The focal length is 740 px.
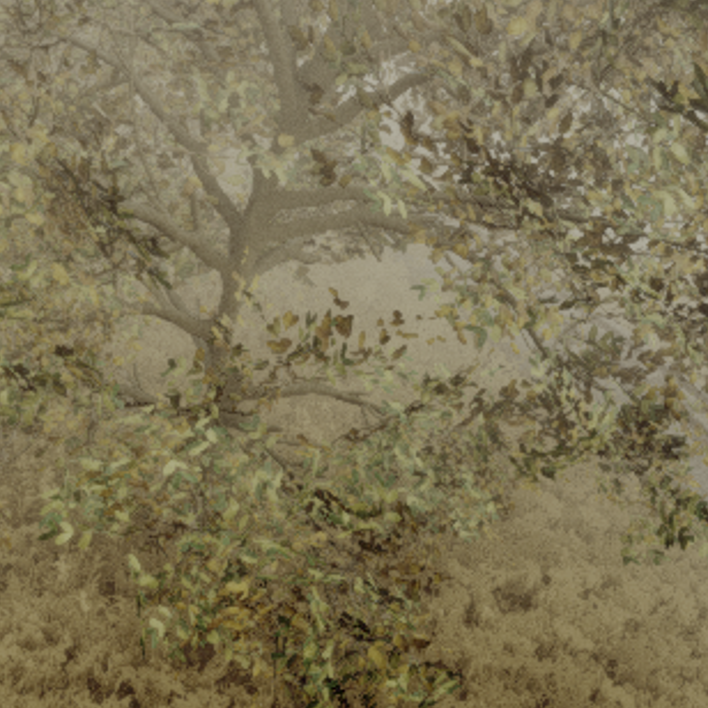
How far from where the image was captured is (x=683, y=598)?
9916 millimetres

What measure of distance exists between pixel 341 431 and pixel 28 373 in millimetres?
6236

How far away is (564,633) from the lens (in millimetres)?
8828

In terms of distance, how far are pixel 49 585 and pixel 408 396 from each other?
22.3 ft

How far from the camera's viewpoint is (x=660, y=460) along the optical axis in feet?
19.4

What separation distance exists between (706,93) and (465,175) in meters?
1.43

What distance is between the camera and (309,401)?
38.9ft

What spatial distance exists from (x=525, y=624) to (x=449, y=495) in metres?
2.51

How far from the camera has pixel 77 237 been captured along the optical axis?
5.51 metres

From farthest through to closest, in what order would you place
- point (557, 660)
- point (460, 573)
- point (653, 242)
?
point (460, 573) → point (557, 660) → point (653, 242)

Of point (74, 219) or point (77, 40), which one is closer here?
point (74, 219)

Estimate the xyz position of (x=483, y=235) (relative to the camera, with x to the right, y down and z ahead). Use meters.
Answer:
(4.03, -3.45, 22.03)

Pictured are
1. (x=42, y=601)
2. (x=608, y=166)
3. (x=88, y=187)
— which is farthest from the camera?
(x=42, y=601)

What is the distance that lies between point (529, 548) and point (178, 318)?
604 cm

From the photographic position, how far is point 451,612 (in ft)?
28.9

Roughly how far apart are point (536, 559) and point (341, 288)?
7651 mm

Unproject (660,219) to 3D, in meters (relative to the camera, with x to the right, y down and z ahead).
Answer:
(1.85, -0.79, 4.26)

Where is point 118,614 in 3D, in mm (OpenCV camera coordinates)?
(-2388, 2754, 7837)

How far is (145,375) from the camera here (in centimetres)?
1194

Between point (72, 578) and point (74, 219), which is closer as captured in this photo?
point (74, 219)

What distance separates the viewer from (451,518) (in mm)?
7595

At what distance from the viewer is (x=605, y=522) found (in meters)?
11.4

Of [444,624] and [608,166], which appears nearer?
[608,166]
